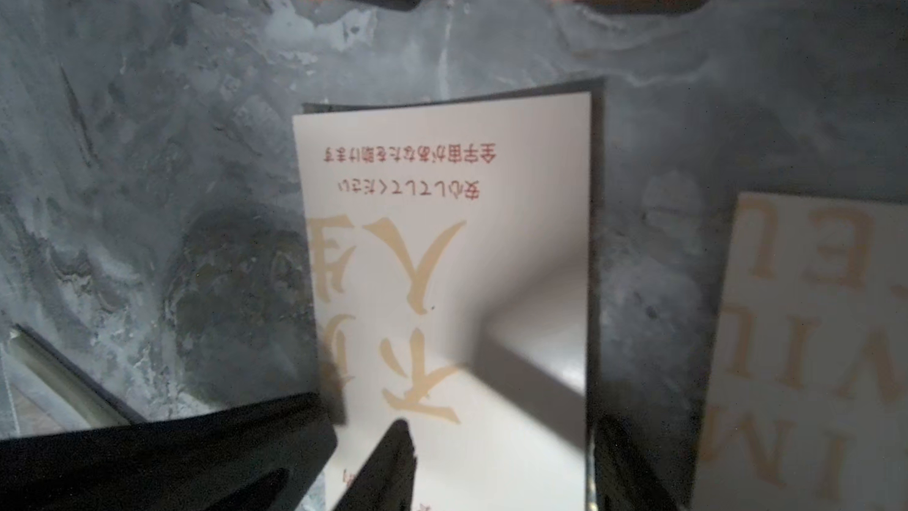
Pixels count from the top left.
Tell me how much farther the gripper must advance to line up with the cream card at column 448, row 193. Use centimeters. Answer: 3.7 cm
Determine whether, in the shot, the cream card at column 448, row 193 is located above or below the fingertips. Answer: Above
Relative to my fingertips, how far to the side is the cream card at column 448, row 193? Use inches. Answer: Left by 0.6 in
